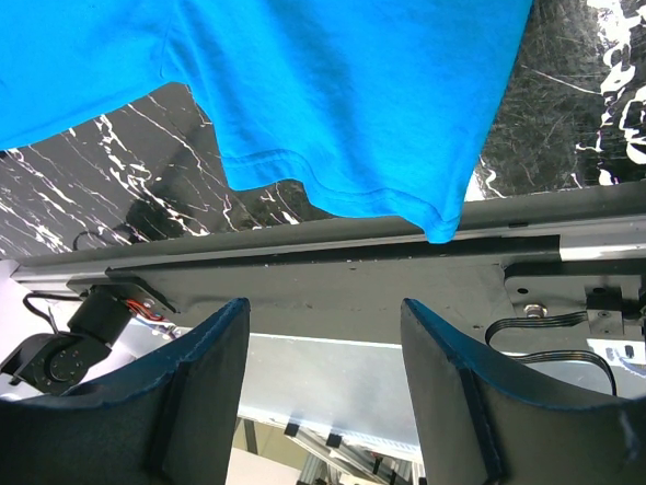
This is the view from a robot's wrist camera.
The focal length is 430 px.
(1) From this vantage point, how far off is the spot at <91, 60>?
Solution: 24 cm.
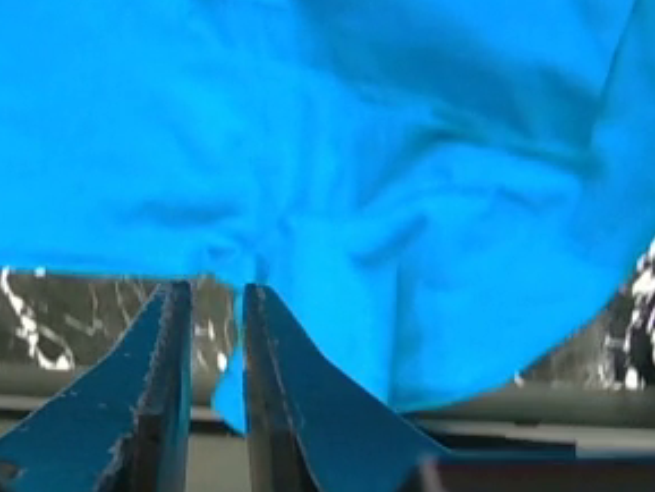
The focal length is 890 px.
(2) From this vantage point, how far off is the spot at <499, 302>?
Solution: 39 cm.
